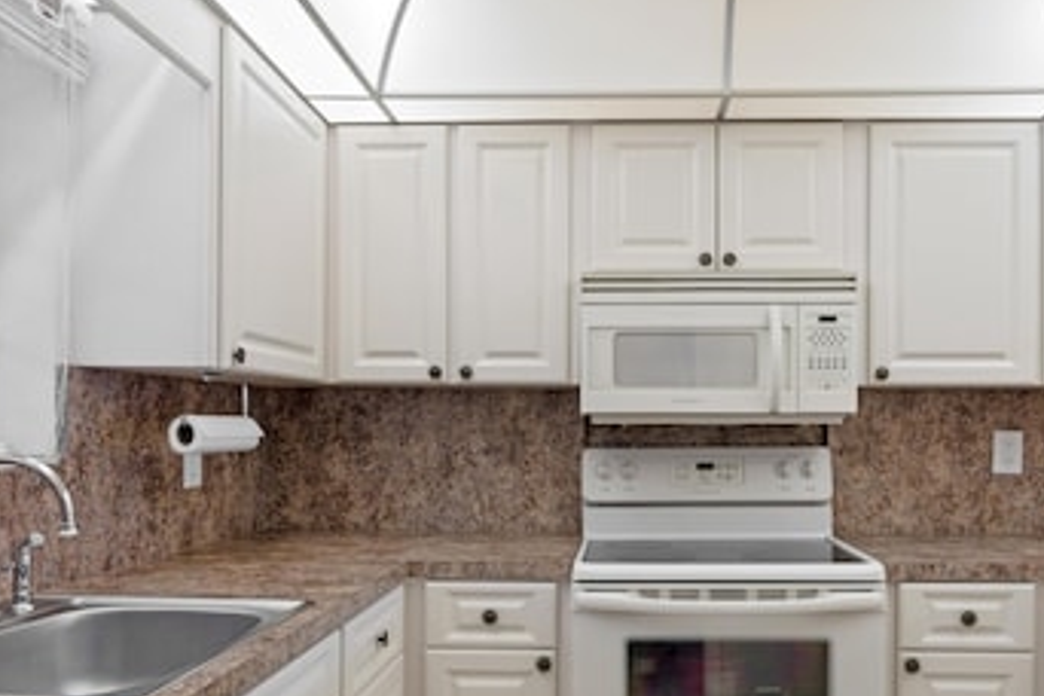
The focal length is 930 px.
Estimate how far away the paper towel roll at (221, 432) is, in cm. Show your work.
Edges: (166, 435), (265, 432)
True size: about 21.2 cm
Size in pixels = sqrt((265 - 166)^2 + (435 - 432)^2) = 99 px
Depth = focal length * true size / size in pixels = 930 * 21.2 / 99 = 199.2 cm
